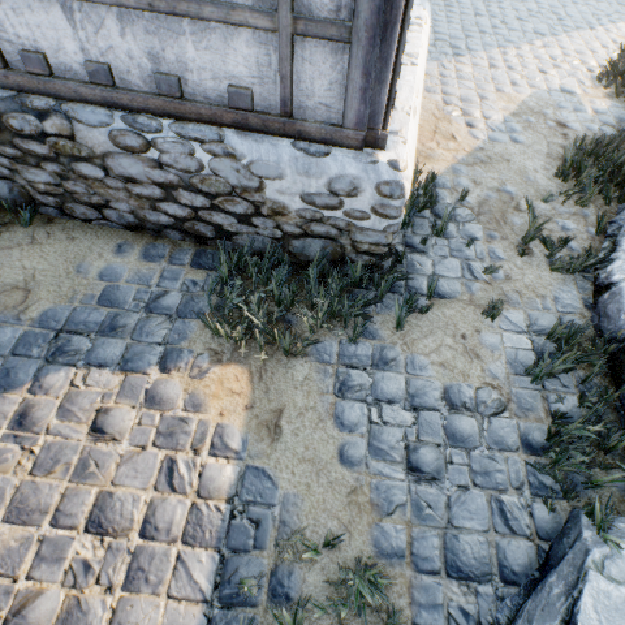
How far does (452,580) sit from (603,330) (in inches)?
89.3

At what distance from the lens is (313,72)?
258 cm

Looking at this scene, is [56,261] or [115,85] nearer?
[115,85]

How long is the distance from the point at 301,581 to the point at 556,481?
166 centimetres

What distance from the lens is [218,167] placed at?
3.00 metres

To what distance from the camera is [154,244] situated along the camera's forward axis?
364cm

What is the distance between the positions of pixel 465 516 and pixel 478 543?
0.50 feet

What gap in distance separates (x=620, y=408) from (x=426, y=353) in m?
1.40

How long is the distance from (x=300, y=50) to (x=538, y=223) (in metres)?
2.83

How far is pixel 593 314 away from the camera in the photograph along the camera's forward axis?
11.0 ft

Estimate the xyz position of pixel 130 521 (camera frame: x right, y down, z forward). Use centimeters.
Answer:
(-101, 117, 232)

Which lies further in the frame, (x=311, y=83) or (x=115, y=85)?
(x=115, y=85)

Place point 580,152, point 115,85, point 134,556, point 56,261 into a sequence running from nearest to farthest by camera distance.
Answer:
point 134,556 → point 115,85 → point 56,261 → point 580,152

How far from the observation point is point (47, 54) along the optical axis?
2.87m

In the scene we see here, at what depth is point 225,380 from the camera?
9.42 feet

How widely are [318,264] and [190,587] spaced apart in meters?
2.31

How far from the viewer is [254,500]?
2.40 meters

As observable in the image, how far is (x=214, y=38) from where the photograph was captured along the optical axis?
2.56 m

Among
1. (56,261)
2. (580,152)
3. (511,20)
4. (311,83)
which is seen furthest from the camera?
(511,20)

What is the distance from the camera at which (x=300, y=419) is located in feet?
8.91

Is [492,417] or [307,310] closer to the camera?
[492,417]

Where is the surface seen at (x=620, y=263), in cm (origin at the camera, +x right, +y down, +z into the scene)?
(263, -41, 349)

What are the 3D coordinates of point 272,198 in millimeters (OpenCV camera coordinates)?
(-284, -829, 3110)
